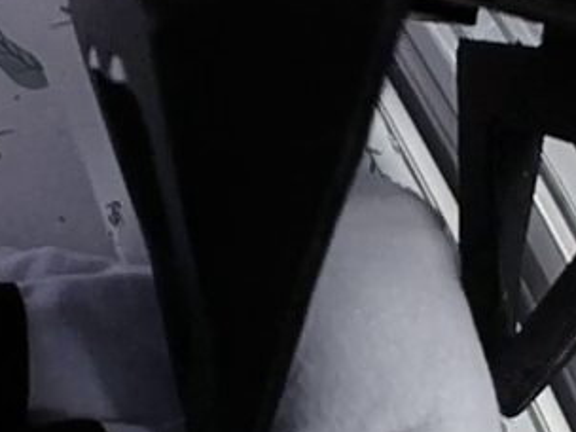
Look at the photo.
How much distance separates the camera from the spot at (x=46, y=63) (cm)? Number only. 13.8
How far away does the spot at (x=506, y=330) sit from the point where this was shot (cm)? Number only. 12.0
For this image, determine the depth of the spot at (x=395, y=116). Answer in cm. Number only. 20.0
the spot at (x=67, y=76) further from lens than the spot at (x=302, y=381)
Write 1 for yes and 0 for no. 1
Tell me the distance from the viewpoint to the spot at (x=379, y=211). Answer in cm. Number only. 9.8
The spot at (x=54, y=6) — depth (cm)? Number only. 14.8
